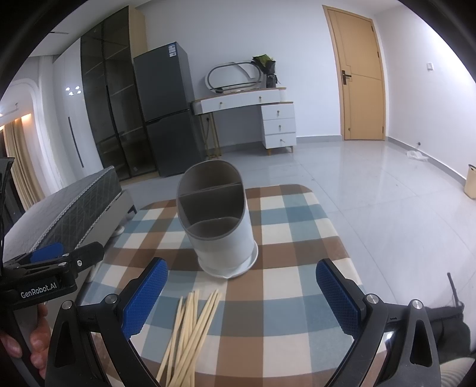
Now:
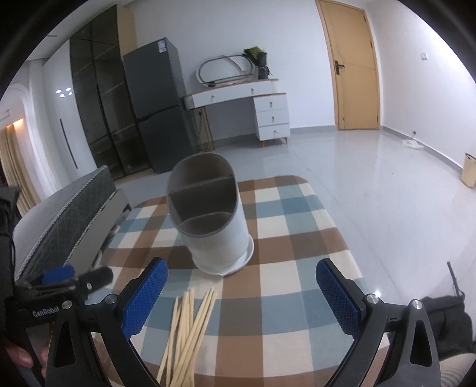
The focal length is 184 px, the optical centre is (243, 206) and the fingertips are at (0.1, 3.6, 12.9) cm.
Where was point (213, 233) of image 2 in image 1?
[220, 237]
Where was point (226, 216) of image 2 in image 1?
[234, 221]
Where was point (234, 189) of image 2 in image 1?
[242, 195]
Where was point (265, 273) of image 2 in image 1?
[268, 277]
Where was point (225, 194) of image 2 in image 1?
[233, 200]
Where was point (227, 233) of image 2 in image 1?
[233, 237]
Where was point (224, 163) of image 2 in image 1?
[233, 170]
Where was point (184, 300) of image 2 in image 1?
[188, 301]
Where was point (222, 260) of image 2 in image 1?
[227, 264]
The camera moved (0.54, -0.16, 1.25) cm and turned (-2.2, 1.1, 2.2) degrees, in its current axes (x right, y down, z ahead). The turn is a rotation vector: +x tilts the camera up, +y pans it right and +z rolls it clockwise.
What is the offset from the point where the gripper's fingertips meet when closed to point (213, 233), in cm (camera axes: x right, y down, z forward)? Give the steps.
Match in image 1: (220, 237)
Lens distortion: small
With the camera's turn undone = (220, 237) rotated by (2.2, -1.1, -2.2) degrees = (218, 231)
Disparity in x = 218 − 213 = 5 px, too small to triangulate
Depth by eye ≈ 24.0 cm
Right of the camera = (x − centre x) × depth ÷ focal length = (213 − 243) × 24.0 ÷ 184 = -3.9 cm
Down from the camera = (y − centre y) × depth ÷ focal length = (233 − 206) × 24.0 ÷ 184 = 3.5 cm
From the fingertips = (right, down, depth) − fingertips = (-3.9, 3.5, 24.0) − (0.1, 3.6, 12.9) = (-4.0, -0.1, 11.1) cm
Would the fingertips close on that exact spot? no
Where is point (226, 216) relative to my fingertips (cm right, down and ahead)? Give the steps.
Match in image 1: (234, 221)
Lens distortion: small
With the camera's turn undone = (234, 221) rotated by (2.2, -1.1, -2.2) degrees = (231, 214)
Disparity in x = 231 − 226 = 5 px, too small to triangulate
Depth by eye ≈ 25.4 cm
Right of the camera = (x − centre x) × depth ÷ focal length = (226 − 243) × 25.4 ÷ 184 = -2.3 cm
Down from the camera = (y − centre y) × depth ÷ focal length = (216 − 206) × 25.4 ÷ 184 = 1.4 cm
From the fingertips = (right, down, depth) − fingertips = (-2.3, 1.4, 25.4) − (0.1, 3.6, 12.9) = (-2.4, -2.2, 12.5) cm
Would the fingertips close on that exact spot? no
